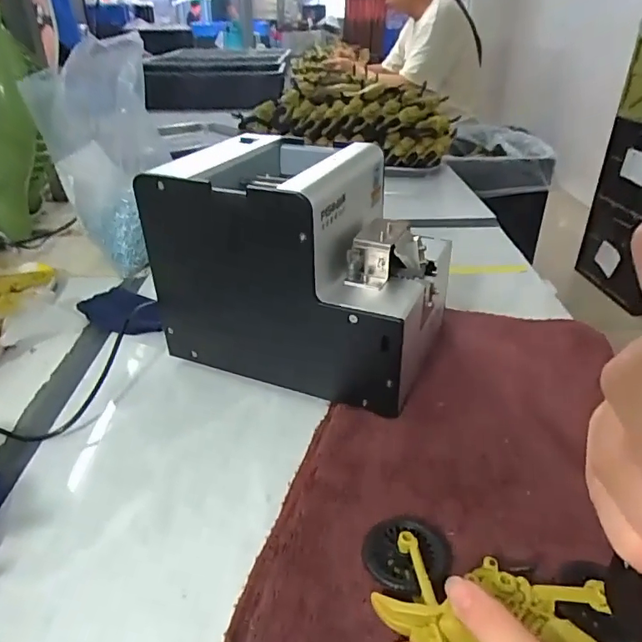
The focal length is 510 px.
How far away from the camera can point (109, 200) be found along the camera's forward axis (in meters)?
0.541

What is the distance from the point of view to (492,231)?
2.024ft

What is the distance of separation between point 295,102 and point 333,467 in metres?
0.671

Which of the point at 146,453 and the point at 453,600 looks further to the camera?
the point at 146,453

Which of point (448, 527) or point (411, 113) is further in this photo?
point (411, 113)

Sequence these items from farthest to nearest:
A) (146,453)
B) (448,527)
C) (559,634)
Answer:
1. (146,453)
2. (448,527)
3. (559,634)

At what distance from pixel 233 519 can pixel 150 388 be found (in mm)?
132

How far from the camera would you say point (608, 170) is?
5.888 ft

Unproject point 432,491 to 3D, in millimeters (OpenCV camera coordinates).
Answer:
(61, 93, 276)

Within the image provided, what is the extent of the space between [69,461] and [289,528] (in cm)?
14.7

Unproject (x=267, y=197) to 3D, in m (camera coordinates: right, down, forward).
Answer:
(-0.030, -0.070, 0.285)

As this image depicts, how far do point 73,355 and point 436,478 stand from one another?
29.3 cm

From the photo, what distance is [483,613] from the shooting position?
0.617 ft

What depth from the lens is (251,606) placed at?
0.225 m

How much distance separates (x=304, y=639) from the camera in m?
0.210

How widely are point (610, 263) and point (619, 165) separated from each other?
1.298 ft

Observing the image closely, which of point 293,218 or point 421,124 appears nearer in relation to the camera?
point 293,218

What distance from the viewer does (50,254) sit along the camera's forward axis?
1.954 ft

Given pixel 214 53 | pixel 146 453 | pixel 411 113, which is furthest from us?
pixel 214 53

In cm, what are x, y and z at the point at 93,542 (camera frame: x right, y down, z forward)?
(-11.9, 11.6, 26.4)

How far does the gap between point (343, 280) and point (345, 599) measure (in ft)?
0.589

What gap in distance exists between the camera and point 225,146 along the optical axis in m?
0.374

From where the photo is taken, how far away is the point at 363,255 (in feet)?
1.067
